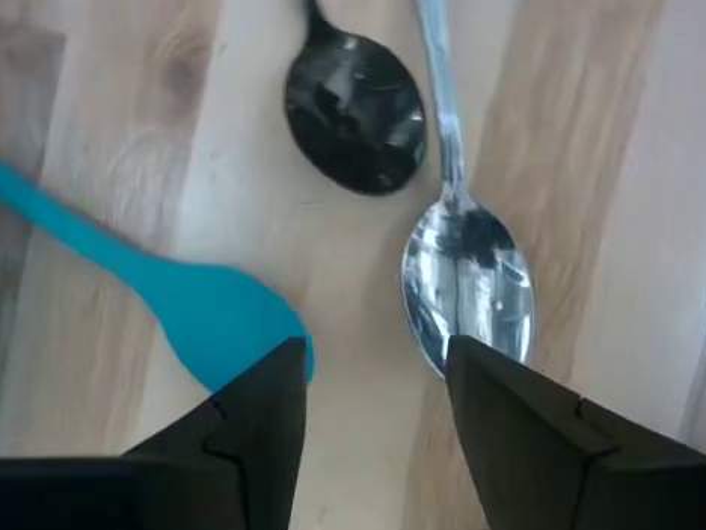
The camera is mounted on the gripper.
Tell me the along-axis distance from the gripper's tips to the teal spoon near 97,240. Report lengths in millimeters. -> Roughly 44 mm.
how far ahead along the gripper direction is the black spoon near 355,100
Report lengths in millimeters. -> Roughly 40 mm.
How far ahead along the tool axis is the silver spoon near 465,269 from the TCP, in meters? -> Roughly 0.033 m.
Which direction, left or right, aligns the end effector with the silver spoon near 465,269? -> Right.
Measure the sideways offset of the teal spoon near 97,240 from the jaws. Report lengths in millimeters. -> 83 mm to the left.
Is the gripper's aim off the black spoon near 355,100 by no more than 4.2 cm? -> No.
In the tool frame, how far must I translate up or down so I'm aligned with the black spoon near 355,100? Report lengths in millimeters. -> 54 mm up.
